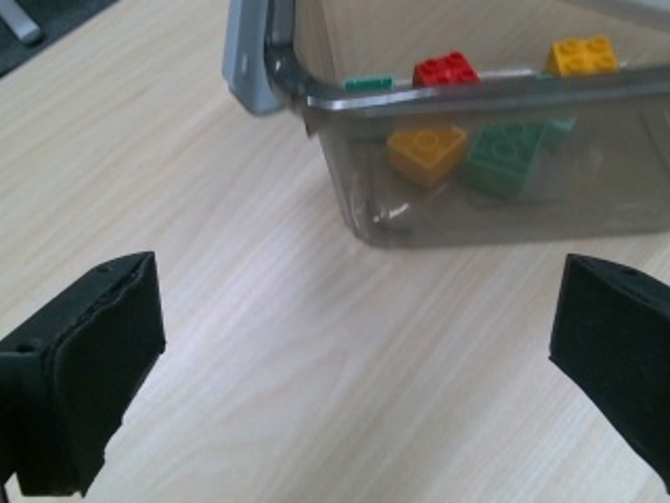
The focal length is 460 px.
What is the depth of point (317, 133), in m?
0.163
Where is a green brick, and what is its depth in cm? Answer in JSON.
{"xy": [505, 158], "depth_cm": 16.5}
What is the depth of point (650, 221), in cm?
22.3
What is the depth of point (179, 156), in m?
0.308
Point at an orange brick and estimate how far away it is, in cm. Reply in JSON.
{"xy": [428, 151], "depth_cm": 16.4}
